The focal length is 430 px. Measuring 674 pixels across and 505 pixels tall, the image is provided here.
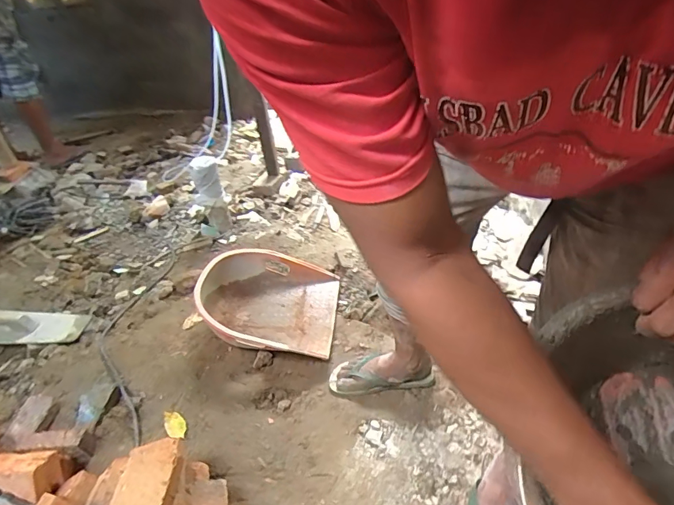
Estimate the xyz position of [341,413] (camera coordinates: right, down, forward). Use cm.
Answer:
(1.1, 40.1, 106.1)

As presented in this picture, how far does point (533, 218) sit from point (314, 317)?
95.1 cm

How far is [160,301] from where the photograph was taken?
150.5 cm

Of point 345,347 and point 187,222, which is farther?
point 187,222

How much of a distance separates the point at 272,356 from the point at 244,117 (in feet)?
6.59

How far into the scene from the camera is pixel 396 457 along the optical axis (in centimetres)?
97.2

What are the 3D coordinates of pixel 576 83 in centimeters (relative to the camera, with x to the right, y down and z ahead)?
(13.9, -9.8, 25.0)

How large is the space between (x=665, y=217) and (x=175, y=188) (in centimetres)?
204.8

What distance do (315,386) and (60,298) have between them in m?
1.10

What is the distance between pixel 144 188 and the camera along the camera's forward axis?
2.23m

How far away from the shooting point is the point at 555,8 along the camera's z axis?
20.6 cm

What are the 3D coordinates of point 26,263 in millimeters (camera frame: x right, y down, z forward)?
(-1351, 49, 1853)

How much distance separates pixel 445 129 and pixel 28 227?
2.22 m

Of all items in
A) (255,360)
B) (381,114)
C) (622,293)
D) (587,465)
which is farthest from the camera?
(255,360)

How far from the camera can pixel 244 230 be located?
183.1 cm

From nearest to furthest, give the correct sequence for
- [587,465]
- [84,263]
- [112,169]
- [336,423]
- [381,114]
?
[381,114] → [587,465] → [336,423] → [84,263] → [112,169]

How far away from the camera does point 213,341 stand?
1.30 m

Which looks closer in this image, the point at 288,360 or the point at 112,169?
the point at 288,360

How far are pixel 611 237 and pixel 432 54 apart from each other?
0.39m

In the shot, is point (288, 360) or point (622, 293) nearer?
point (622, 293)

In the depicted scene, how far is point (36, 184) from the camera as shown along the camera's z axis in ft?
7.10

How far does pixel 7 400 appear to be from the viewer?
4.029ft

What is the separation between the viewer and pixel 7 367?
1.38 m
